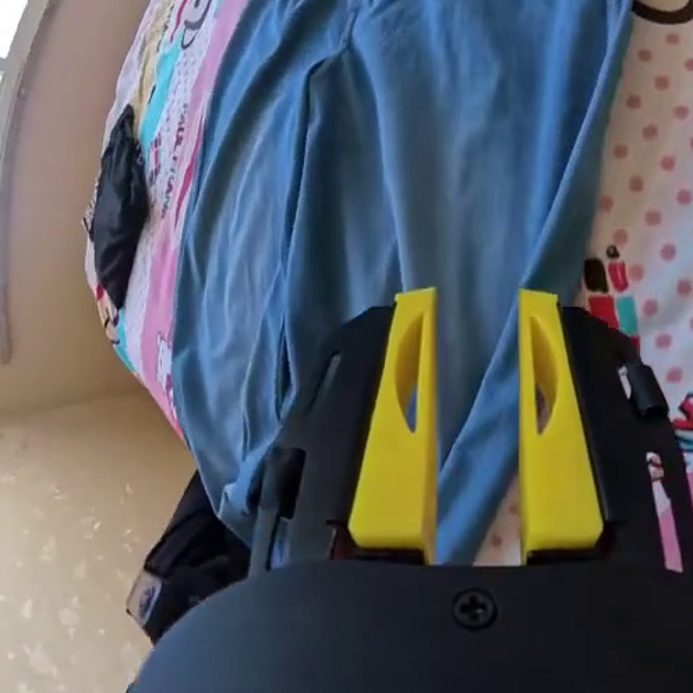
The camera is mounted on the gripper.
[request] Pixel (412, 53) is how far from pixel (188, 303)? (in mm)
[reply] 345mm
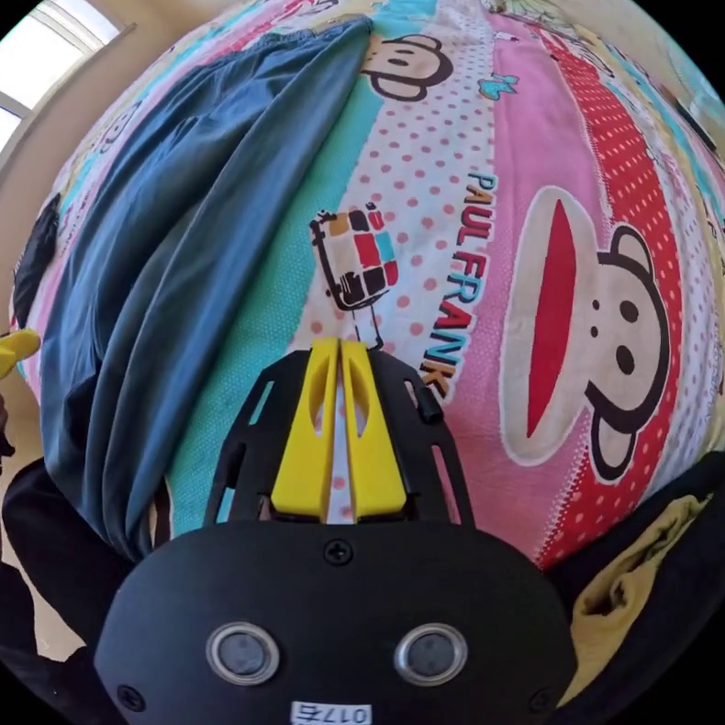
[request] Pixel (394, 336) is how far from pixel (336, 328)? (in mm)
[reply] 36mm
